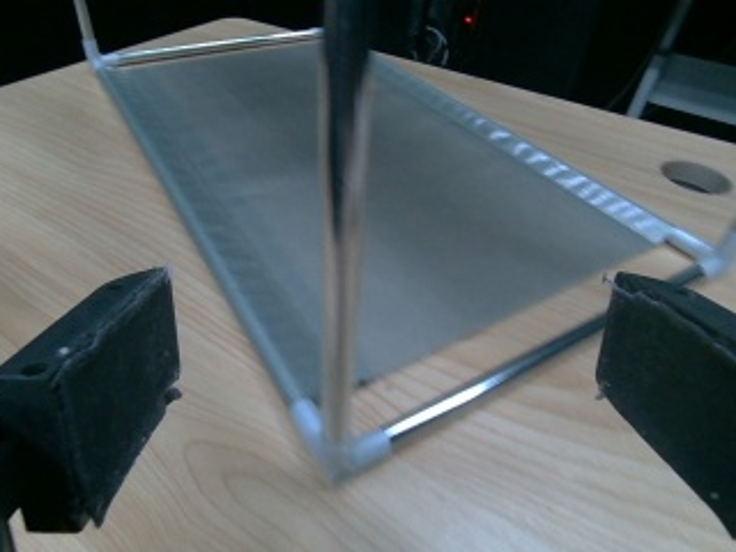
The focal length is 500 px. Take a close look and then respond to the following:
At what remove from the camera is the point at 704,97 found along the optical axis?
1488 millimetres

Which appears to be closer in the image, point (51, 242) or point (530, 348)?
point (530, 348)

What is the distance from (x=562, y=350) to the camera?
248mm

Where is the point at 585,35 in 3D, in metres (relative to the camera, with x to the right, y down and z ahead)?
(0.591, -0.655, 1.382)

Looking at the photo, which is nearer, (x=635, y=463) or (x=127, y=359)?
(x=127, y=359)

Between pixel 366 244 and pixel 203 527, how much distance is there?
17.5 cm

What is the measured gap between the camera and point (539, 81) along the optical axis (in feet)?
5.059

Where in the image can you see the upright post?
[346,231]

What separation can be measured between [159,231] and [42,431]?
0.256 meters

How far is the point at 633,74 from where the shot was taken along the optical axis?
5.161 ft

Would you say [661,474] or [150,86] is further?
[150,86]

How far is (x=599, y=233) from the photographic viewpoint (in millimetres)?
327

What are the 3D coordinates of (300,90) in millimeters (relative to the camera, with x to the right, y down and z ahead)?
(-64, -174, 465)

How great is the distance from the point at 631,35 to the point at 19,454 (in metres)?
1.796

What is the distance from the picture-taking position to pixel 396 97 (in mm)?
467

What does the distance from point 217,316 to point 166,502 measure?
94 millimetres

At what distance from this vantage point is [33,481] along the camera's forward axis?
61 mm

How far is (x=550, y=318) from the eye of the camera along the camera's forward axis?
26.5cm
